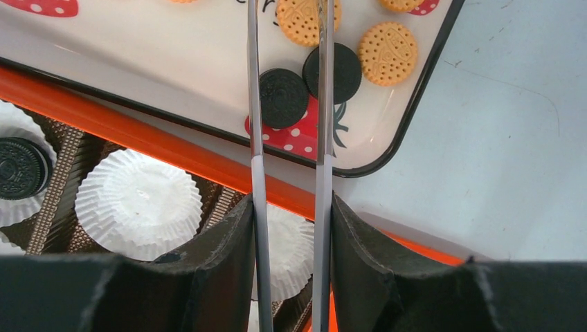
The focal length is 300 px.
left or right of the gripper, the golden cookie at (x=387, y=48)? Right, as far as I can tell.
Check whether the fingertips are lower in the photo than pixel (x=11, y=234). No.
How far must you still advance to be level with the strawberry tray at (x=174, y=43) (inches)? Looks like 5.1 in.
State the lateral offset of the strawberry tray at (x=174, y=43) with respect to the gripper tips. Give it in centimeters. 8.8 cm to the left to line up with the strawberry tray at (x=174, y=43).
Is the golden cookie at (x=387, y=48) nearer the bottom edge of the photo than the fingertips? No.
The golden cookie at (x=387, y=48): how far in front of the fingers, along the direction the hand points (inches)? Looks like 5.4 in.
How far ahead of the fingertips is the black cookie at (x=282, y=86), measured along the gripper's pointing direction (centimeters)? 11.1 cm forward.
